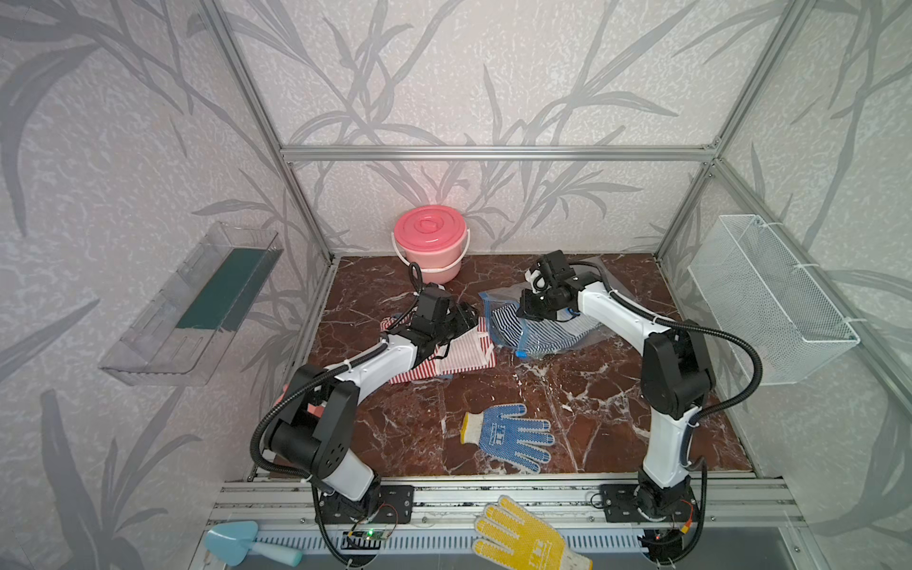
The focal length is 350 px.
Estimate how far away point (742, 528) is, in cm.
74.6
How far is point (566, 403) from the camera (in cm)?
89.6
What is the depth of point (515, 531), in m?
0.714
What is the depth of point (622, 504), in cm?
74.5
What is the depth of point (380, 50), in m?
0.795
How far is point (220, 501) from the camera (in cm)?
76.4
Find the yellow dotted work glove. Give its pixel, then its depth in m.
(534, 540), 0.706 m
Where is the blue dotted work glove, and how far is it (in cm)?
(500, 432), 84.6 cm
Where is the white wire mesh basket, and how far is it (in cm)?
(793, 329), 61.5 cm
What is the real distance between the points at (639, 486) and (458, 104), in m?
0.943
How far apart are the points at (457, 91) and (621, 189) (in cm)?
56.9
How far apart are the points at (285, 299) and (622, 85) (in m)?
1.074
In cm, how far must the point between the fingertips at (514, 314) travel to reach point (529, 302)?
10.6
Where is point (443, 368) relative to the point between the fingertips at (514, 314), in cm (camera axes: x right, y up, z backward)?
-19.0, -14.1, 2.0
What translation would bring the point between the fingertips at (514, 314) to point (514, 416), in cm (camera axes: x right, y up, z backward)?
-0.8, -25.0, 7.1
